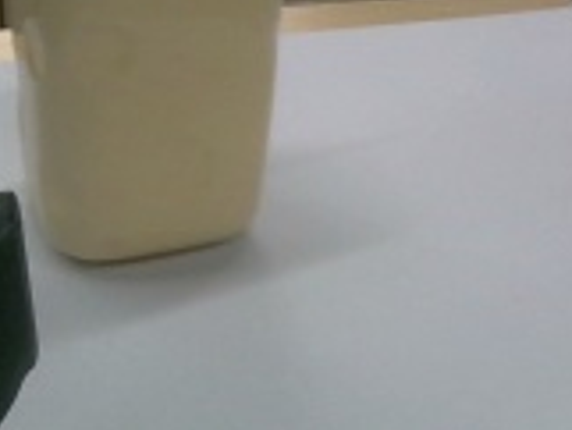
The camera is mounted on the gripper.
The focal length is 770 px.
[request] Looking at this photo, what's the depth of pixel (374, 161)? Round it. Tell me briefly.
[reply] Around 38cm.
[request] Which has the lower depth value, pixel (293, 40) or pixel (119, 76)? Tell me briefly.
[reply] I'd say pixel (119, 76).
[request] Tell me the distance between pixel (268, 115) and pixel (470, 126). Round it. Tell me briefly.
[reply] Straight line: 18cm.
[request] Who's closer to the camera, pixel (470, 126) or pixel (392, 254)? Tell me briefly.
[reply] Pixel (392, 254) is in front.
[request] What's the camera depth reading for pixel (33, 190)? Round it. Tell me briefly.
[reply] It's roughly 30cm from the lens.
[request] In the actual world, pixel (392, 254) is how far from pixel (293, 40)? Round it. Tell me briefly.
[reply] Just about 23cm.
